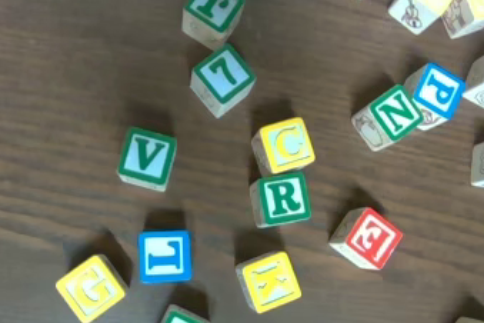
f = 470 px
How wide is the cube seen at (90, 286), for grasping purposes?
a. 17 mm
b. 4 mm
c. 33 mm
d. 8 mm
c. 33 mm

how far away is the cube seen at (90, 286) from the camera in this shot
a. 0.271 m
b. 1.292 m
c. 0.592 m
a. 0.271 m

